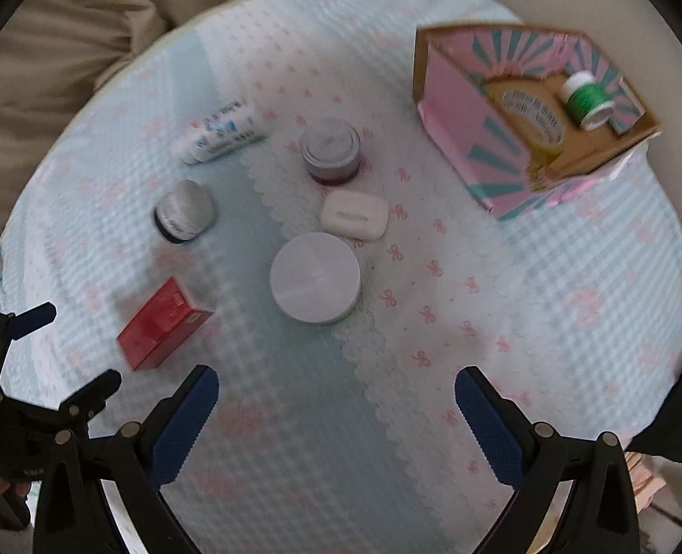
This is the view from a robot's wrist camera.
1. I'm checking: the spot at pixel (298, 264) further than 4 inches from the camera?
Yes.
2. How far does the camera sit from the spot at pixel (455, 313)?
Estimated at 8.5 inches.
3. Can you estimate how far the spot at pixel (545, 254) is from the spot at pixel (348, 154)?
About 8.1 inches.
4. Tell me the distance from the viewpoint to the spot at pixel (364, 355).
Somewhere near 8.6 inches.
